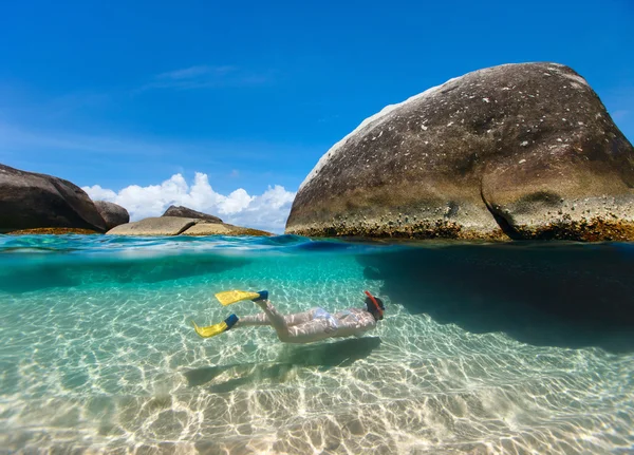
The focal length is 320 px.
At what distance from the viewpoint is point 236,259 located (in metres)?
12.3

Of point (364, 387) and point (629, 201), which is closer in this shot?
point (364, 387)

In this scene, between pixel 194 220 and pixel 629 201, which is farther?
pixel 194 220

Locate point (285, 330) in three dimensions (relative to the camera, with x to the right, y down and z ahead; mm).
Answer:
(-471, 1563, 4832)

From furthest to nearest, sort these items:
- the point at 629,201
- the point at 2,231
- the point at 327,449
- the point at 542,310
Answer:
1. the point at 2,231
2. the point at 542,310
3. the point at 629,201
4. the point at 327,449

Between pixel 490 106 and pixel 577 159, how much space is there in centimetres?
223

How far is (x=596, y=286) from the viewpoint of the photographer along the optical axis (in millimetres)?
8766

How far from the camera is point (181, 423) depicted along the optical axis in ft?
11.8

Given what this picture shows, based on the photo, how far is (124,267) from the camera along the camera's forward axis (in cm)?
1173

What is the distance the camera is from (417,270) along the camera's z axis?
11273 mm

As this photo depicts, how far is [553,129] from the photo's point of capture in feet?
23.5

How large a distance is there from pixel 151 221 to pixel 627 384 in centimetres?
1452

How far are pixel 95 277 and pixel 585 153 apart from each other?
14324 millimetres

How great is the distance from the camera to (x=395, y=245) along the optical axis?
862 cm

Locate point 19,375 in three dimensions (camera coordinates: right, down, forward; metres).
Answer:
(-4.38, 2.18, 4.71)

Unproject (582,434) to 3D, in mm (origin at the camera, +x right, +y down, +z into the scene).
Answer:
(2892, 2253, 3482)

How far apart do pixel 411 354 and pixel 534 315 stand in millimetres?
4093

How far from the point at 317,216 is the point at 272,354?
4.51 m

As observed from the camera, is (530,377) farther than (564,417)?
Yes

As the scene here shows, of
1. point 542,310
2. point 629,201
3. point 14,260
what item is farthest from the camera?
point 14,260

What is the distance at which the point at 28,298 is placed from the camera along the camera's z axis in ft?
25.5

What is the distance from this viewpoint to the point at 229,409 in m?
3.91

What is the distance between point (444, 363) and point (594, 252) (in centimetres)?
626
